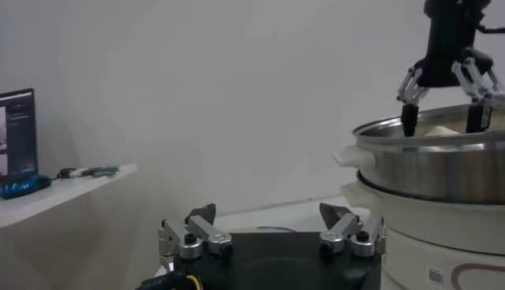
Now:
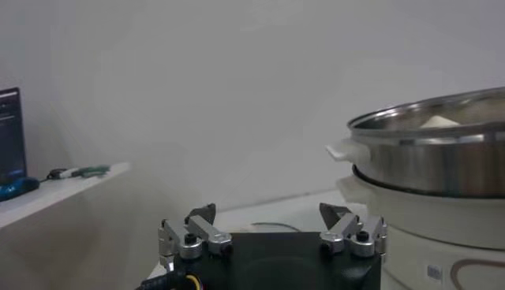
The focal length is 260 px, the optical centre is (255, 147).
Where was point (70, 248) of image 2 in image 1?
[75, 247]
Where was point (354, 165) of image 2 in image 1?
[359, 171]
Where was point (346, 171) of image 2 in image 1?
[351, 177]
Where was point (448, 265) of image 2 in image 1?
[449, 269]
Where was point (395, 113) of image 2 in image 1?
[399, 122]
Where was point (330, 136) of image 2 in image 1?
[334, 143]
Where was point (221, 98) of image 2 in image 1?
[228, 104]
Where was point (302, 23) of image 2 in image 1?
[309, 32]
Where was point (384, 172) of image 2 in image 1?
[388, 178]
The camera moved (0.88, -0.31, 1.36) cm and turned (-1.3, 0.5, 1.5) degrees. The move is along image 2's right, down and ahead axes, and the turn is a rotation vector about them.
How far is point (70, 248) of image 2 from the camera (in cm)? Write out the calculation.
Match in image 1: (75, 247)
Lens distortion: small
Without the rotation = (75, 247) rotated by (1.3, -0.5, -1.5) degrees = (76, 246)
Parallax in x = 76 - 70 = 6 px, too small to triangulate
Depth by eye ≈ 80.8 cm
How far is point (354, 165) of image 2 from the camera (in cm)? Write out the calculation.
Match in image 1: (359, 171)
Lens distortion: small
Without the rotation = (359, 171) rotated by (1.3, -0.5, -1.5) degrees = (357, 162)
Parallax in x = 357 - 354 = 3 px, too small to triangulate
Depth by eye ≈ 39.2 cm
